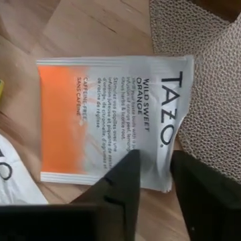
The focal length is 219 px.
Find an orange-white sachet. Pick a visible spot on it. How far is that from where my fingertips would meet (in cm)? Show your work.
Where the fingertips would meet: at (160, 158), depth ~ 10.9 cm
Orange-white sachet: at (116, 120), depth ~ 9.6 cm
Forward = object depth - fingertip depth = 9.6 - 10.9 = -1.3 cm
Right of the fingertips ~ -2.1 cm
Down from the fingertips ~ -1.9 cm
Total distance = sqrt(forward**2 + right**2 + down**2) = sqrt((-1.3)**2 + (-2.1)**2 + (-1.9)**2) = 3.1 cm
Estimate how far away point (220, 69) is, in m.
0.09
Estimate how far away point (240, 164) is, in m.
0.09
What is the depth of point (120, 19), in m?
0.09
